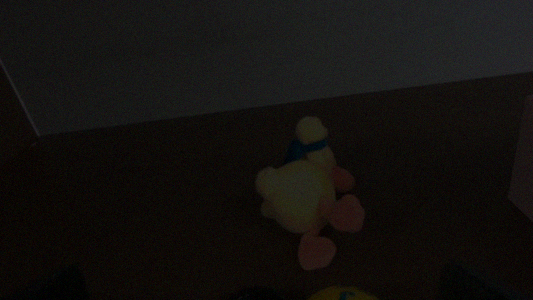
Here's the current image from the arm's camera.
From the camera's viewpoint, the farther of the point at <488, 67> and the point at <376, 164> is the point at <488, 67>.
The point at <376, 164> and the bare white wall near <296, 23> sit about 27 centimetres from each other.
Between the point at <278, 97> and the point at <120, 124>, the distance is 30 centimetres.
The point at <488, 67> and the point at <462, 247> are 39 centimetres apart.
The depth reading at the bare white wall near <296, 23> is 57 centimetres.
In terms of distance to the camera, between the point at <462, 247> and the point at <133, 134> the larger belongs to the point at <133, 134>.
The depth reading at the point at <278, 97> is 63 centimetres.
